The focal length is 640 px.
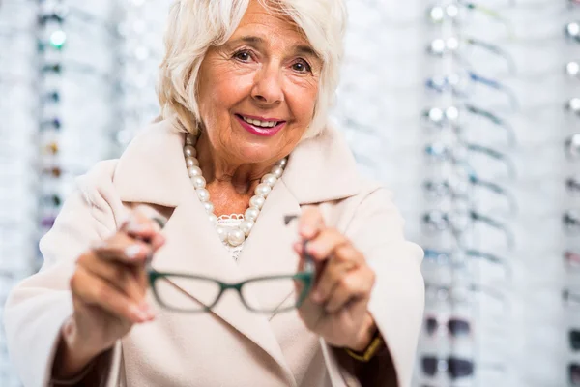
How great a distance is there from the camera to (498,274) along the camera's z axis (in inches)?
117

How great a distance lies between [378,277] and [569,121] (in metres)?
2.16

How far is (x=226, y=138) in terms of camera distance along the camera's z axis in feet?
4.32

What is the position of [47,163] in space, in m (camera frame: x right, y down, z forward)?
(-1.10, -0.14, 2.93)

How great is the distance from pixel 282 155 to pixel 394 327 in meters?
0.52

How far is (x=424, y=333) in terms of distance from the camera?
2795 millimetres

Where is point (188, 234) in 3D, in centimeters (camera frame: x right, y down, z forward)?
(-20, 8, 129)

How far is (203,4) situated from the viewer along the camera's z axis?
1291mm

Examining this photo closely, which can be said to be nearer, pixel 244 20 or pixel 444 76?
pixel 244 20

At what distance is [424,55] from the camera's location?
3037 mm

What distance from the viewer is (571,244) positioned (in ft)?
9.30

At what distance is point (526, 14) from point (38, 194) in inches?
96.1

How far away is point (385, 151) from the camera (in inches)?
121

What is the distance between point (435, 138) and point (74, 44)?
1.79 metres

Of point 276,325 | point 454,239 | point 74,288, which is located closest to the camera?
point 74,288

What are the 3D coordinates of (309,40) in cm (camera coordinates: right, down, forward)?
(4, -30, 126)

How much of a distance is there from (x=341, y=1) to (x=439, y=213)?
162 cm

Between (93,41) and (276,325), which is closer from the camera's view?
(276,325)

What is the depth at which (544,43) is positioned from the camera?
3.00 m

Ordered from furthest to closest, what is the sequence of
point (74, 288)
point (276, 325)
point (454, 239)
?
point (454, 239) → point (276, 325) → point (74, 288)

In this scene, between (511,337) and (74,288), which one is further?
(511,337)

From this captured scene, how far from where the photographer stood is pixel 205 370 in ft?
3.95

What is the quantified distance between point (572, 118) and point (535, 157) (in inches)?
9.3
